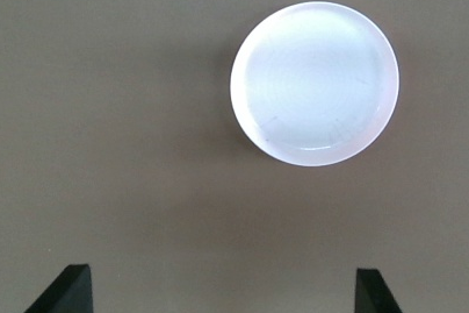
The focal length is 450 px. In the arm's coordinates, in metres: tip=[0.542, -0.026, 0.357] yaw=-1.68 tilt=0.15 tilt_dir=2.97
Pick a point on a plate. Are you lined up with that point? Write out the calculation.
Plate: pixel (315, 72)
Where the gripper would land: (246, 84)
Error right in the picture: about 0.077 m
Error up in the picture: about 0.011 m
Picture right, in the arm's axes = (cos(yaw), sin(yaw)) = (cos(-1.68), sin(-1.68)) = (-0.109, -0.994)
Picture up, in the arm's axes = (-sin(yaw), cos(yaw)) = (0.994, -0.109)
Move = error right * picture right + error up * picture up = 0.077 * (-0.109, -0.994) + 0.011 * (0.994, -0.109) = (0.003, -0.078) m
Goal = tip + move = (0.542, -0.026) + (0.003, -0.078) = (0.545, -0.104) m
Distance to move = sqrt(0.003^2 + (-0.078)^2) = 0.078 m
Lined up (within 0.02 m)? 0.078 >= 0.02, so no
